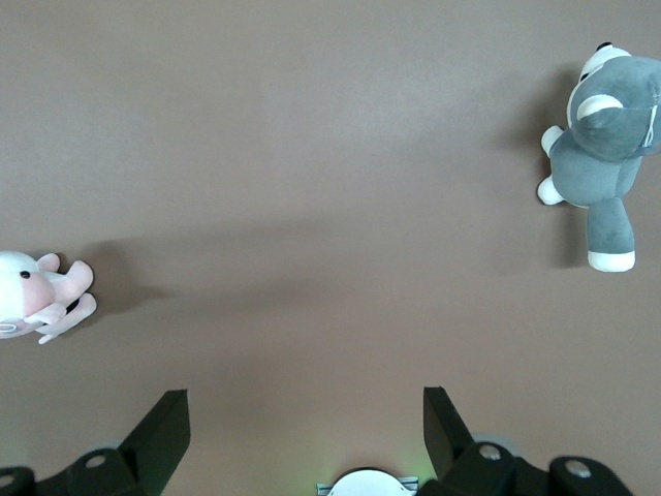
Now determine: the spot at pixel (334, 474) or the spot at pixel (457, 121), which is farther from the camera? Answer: The spot at pixel (334, 474).
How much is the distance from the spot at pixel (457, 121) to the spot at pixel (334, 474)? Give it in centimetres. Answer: 63.2cm.
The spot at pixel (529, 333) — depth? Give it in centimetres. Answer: 64.3cm.
